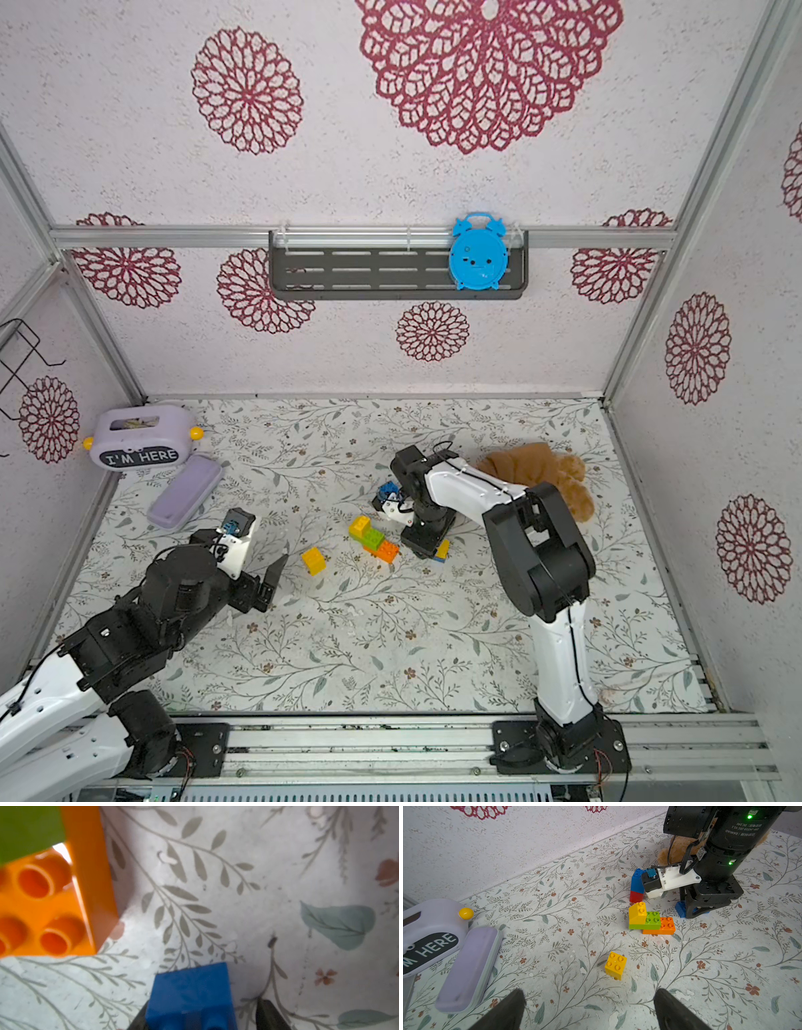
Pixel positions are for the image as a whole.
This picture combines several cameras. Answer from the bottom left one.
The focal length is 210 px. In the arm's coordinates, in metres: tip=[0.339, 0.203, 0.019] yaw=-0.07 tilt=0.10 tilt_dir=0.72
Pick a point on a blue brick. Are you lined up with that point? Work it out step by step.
Blue brick: at (190, 995)
Going straight down, the gripper lands at: (209, 1003)
Gap right in the picture ~ -0.009 m
Gap up in the picture ~ 0.021 m
Picture right, in the arm's axes = (cos(yaw), sin(yaw)) = (cos(-0.07), sin(-0.07)) = (0.998, -0.070)
Picture up, in the arm's axes = (-sin(yaw), cos(yaw)) = (0.070, 0.998)
Move = gap right * picture right + gap up * picture up = -0.009 * (0.998, -0.070) + 0.021 * (0.070, 0.998) = (-0.008, 0.022) m
Target = tip + move = (0.339, 0.203) + (-0.008, 0.022) = (0.331, 0.225) m
Distance to move = sqrt((-0.008)**2 + 0.022**2) = 0.023 m
Lined up (within 0.02 m)? 0.023 >= 0.02, so no
